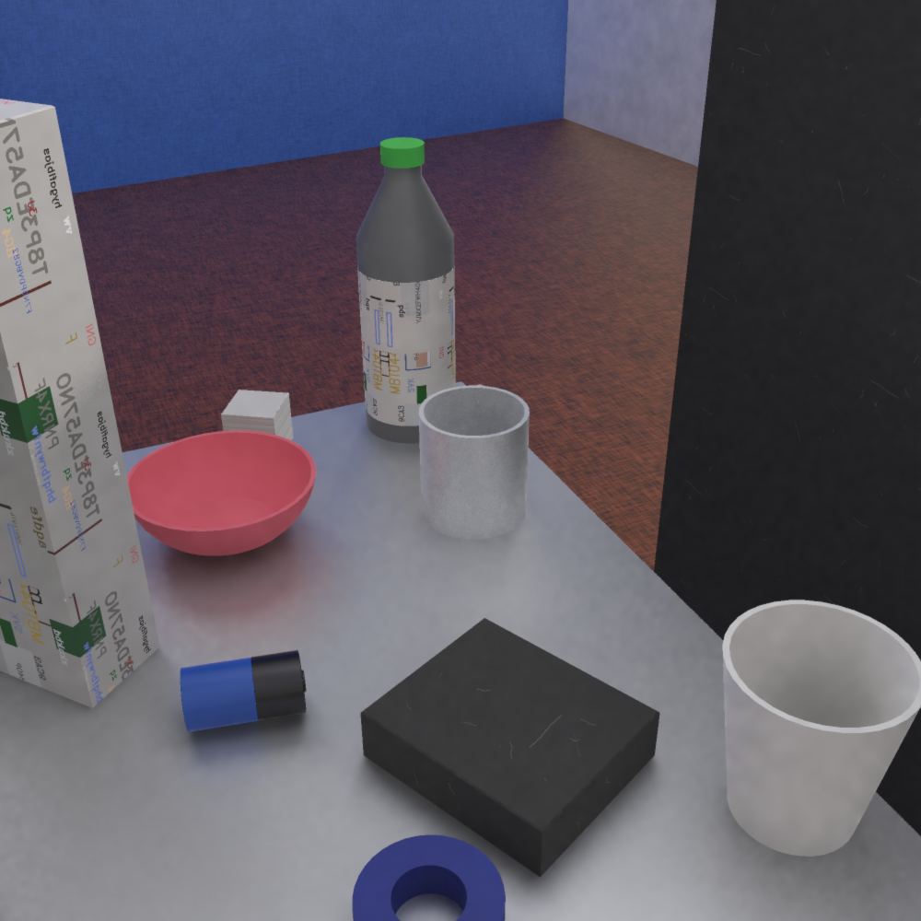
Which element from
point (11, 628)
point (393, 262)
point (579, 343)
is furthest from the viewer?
point (579, 343)

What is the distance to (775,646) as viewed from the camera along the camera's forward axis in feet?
1.674

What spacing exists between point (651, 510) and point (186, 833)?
1.399m

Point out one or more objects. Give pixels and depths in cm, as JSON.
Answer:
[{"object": "bottle", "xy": [404, 295], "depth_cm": 75.1}, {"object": "box", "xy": [510, 741], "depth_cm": 50.9}]

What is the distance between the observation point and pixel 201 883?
1.570ft

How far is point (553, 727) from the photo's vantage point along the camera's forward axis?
517mm

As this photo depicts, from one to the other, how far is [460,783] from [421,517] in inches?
10.29

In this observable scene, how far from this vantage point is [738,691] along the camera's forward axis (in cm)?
45.8

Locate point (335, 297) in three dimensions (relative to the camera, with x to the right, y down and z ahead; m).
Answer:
(-0.307, -0.402, 2.640)

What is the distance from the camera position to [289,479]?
73.2 cm

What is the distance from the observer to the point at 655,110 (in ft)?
12.178

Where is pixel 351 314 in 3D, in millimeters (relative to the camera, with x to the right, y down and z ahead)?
(-259, -346, 2546)

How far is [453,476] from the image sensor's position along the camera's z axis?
68.3 centimetres

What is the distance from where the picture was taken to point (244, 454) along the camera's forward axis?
0.748m

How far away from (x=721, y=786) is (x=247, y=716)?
9.43 inches

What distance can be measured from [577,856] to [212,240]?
2731mm

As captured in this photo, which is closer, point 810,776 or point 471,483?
point 810,776

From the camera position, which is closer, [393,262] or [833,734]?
[833,734]
